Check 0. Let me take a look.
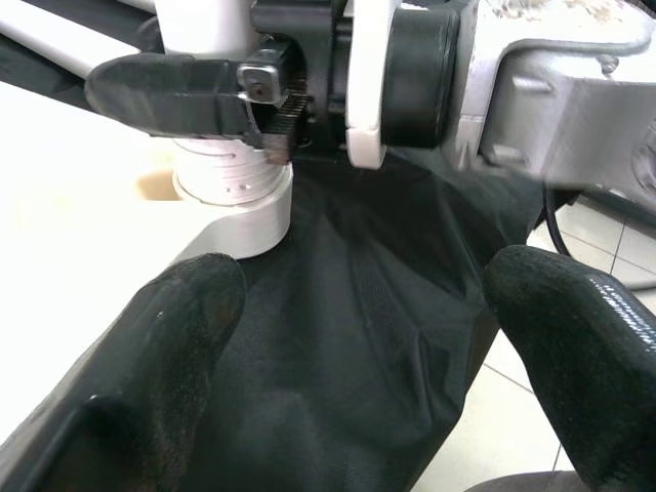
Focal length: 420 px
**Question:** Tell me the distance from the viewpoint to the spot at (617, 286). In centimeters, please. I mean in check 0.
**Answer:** 7.0cm

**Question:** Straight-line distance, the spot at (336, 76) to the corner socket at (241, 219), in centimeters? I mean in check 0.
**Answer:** 9.9cm

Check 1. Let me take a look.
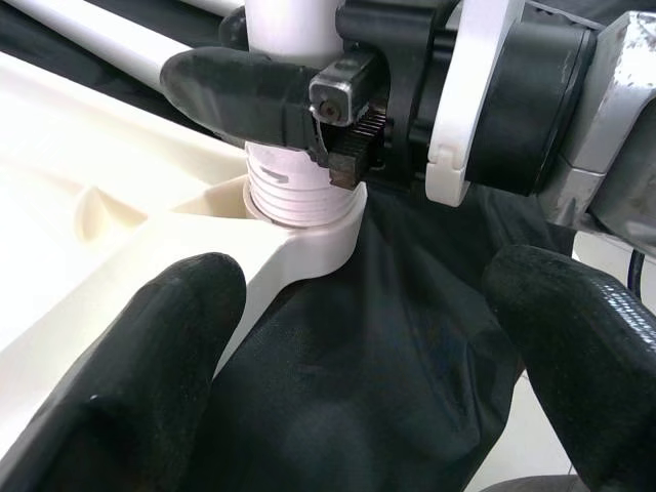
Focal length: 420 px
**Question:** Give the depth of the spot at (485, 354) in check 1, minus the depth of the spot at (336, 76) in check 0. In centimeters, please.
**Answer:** 8.8cm

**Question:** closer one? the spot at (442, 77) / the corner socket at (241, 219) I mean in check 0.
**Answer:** the spot at (442, 77)

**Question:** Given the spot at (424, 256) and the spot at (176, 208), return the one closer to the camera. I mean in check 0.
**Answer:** the spot at (176, 208)

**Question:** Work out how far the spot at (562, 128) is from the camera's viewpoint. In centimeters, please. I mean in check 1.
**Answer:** 9.5cm

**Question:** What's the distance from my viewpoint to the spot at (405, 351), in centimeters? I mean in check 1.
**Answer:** 20.5cm

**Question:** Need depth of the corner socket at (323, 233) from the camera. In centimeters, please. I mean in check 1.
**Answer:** 19.4cm

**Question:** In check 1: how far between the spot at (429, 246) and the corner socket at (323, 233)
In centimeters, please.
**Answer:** 7.9cm

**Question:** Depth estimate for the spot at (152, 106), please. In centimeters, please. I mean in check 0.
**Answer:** 12.6cm

